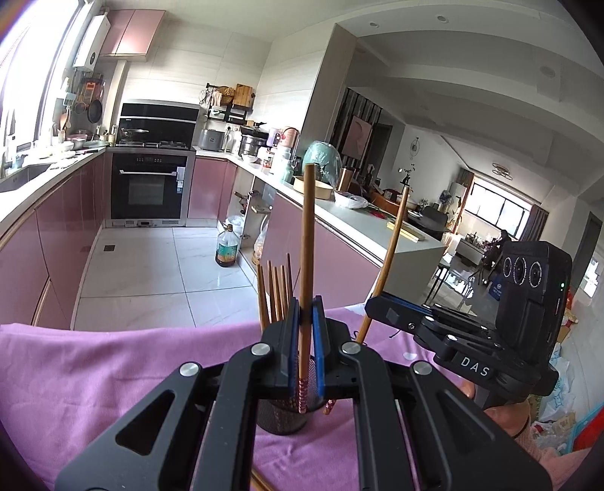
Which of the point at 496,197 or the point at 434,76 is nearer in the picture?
the point at 434,76

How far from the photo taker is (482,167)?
4.365 m

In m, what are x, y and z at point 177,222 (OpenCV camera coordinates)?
(-1.284, -0.223, 2.101)

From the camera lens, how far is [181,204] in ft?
6.703

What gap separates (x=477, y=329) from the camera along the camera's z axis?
150mm

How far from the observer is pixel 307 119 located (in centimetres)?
163.8

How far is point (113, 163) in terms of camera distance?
1.435 metres

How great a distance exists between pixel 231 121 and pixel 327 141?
128.9 cm

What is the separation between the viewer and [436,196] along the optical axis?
5101 millimetres

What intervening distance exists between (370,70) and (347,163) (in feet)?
5.462

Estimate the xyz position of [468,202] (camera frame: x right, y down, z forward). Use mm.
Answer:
(4476, -1141, 5081)

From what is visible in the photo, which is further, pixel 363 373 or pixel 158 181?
pixel 158 181

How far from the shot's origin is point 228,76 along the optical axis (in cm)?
206.7

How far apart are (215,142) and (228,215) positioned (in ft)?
2.494

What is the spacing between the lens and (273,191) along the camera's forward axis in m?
1.460

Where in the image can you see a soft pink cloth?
(113, 377)

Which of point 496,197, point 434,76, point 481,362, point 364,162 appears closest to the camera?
point 481,362

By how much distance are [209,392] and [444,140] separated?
6.039 m
